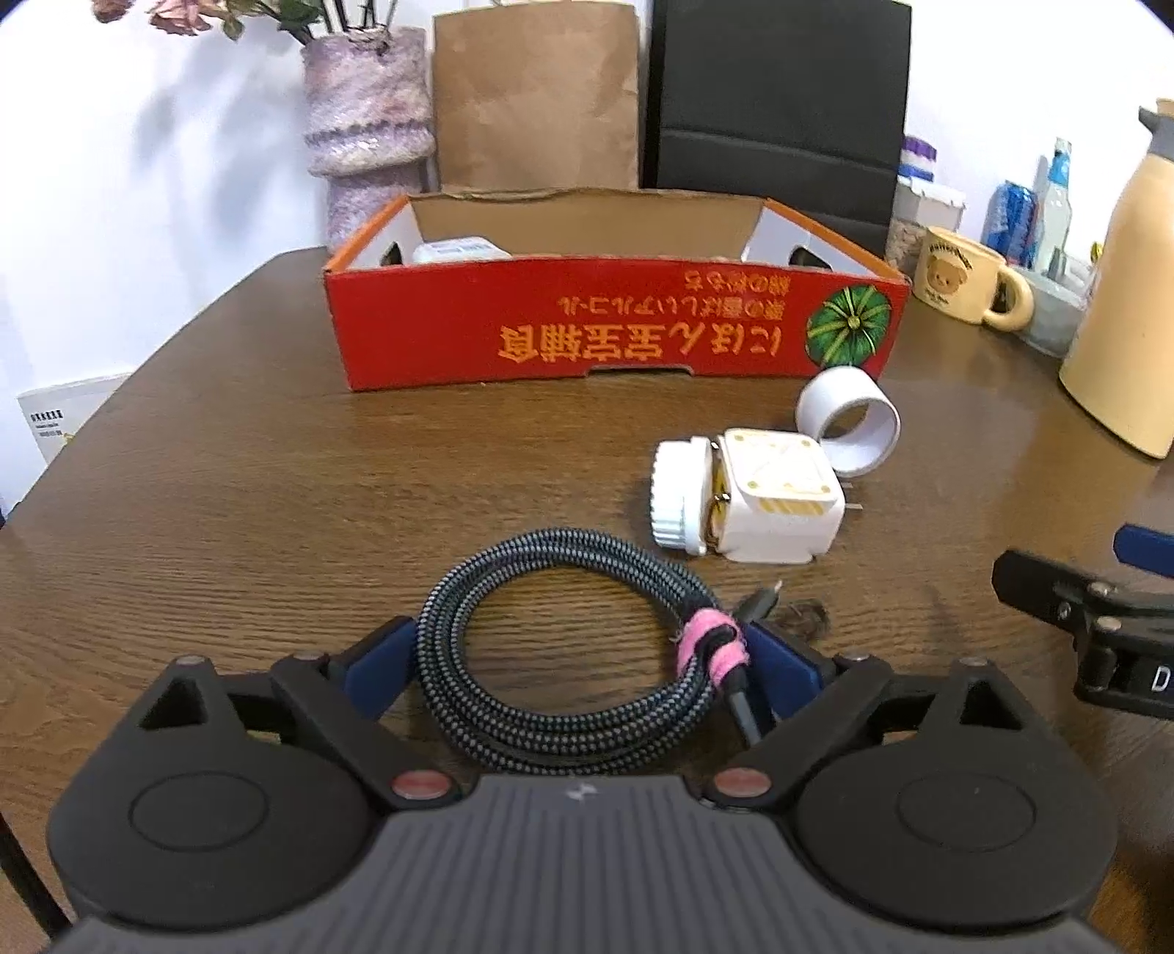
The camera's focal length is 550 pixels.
The span of the white ribbed cap at pixel [682, 481] from edge to edge is 1.9 centimetres.
Along its longest axis, the white ribbed cap at pixel [682, 481] measures 3.6 centimetres.
